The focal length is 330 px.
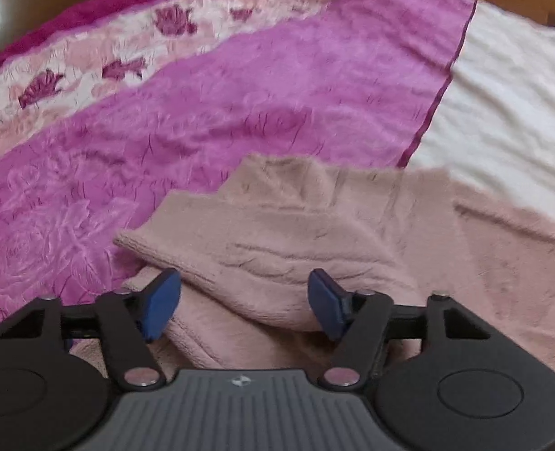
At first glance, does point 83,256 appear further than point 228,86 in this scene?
No

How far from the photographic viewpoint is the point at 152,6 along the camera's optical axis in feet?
2.100

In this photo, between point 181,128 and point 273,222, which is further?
point 181,128

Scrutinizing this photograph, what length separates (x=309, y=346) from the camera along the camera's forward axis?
176 millimetres

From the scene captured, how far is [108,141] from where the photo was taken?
1.177 feet

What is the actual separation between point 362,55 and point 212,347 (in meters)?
0.553

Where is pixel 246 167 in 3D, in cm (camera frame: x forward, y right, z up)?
(29.3, -2.7, 5.1)

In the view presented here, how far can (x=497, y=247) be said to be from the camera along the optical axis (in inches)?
9.16

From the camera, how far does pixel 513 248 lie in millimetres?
230

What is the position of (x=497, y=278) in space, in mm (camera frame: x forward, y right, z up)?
(214, 165, -43)

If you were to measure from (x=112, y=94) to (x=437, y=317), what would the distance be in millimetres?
522

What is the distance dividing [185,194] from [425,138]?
0.876 feet

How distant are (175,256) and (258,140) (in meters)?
0.175

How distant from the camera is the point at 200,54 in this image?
546 millimetres

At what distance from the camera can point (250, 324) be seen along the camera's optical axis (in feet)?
0.609

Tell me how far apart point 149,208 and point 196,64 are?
0.355 meters

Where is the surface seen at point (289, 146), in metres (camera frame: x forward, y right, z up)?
(0.341, 0.013, 0.081)

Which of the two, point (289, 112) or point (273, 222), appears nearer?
point (273, 222)

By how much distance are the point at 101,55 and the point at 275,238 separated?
0.557 metres

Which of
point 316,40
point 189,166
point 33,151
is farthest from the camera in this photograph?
point 316,40

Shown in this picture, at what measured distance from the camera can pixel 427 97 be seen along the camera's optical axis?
420 millimetres

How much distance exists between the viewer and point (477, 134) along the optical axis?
0.353 metres

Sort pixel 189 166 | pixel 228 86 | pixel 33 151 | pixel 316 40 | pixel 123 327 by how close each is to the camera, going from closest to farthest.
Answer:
1. pixel 123 327
2. pixel 189 166
3. pixel 33 151
4. pixel 228 86
5. pixel 316 40
